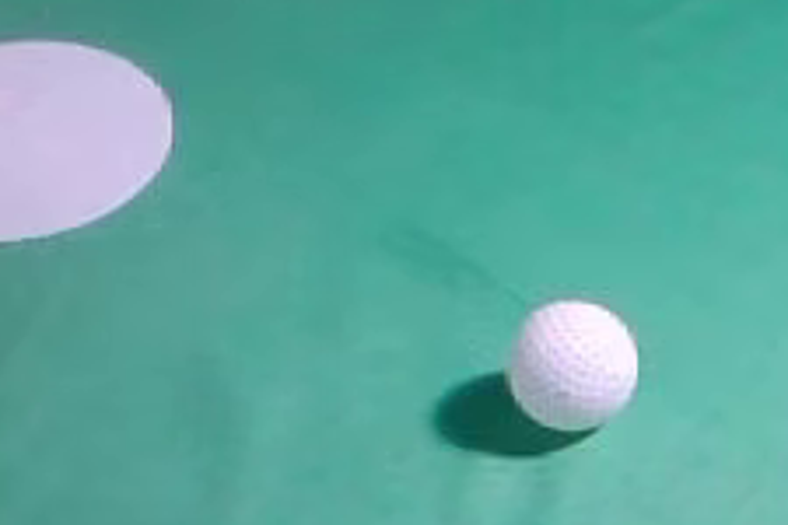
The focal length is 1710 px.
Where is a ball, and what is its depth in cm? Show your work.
Pixel: (576, 362)
Opposite edges: (509, 365), (635, 365)
Span in the image = 635 − 509 = 126 px
True span ≈ 3.9 cm
Distance = focal length × true span ÷ span in the image = 1710 × 3.9 ÷ 126 = 52.9 cm
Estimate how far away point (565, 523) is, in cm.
51.8
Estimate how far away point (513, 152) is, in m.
0.675
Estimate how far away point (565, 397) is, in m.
0.523
